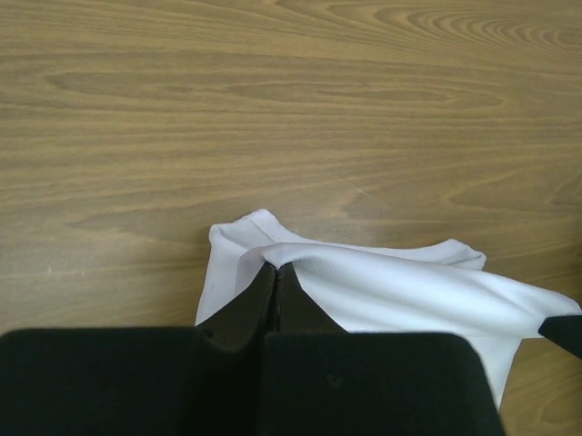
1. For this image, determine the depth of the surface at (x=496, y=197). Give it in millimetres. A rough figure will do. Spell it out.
Three hundred thirty-seven millimetres.
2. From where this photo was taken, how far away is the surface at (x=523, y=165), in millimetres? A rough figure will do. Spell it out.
Three hundred fifty-four millimetres.
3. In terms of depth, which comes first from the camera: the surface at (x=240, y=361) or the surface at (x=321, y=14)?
The surface at (x=240, y=361).
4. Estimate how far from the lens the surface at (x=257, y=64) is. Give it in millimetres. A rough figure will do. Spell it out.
Two hundred seventy-one millimetres.
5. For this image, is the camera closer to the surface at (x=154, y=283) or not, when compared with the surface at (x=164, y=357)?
No.
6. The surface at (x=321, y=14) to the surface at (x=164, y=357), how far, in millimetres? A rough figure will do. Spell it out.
Three hundred twenty-three millimetres.
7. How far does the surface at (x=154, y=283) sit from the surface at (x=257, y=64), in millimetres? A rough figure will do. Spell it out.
One hundred seventy-eight millimetres.
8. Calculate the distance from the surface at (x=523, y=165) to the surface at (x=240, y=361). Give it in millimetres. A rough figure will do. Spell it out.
Three hundred ninety-seven millimetres.
